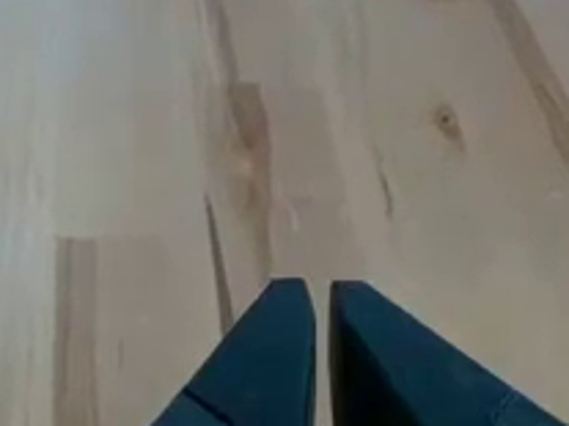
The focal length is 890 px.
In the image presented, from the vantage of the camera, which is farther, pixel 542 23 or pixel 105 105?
pixel 542 23

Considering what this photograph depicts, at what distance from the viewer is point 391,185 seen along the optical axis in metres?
0.281

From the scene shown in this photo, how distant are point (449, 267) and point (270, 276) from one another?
5.2 cm

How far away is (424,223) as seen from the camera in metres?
0.273

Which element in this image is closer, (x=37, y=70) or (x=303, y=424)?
(x=303, y=424)

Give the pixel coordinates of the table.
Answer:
[317,306]

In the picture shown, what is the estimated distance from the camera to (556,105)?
12.41 inches

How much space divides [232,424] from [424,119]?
0.794ft

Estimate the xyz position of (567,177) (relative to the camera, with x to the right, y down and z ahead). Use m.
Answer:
(0.091, -0.012, 0.292)

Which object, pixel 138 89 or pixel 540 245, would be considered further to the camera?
pixel 138 89

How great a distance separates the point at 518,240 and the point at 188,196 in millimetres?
100

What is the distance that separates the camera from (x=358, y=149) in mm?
290

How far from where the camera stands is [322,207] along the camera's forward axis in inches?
10.71

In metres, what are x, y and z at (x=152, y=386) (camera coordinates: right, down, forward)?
(-0.033, 0.043, 0.227)

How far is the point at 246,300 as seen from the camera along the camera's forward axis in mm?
247

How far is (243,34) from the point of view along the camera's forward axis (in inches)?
12.63

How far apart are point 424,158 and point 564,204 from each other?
0.046 m

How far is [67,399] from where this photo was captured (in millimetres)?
222
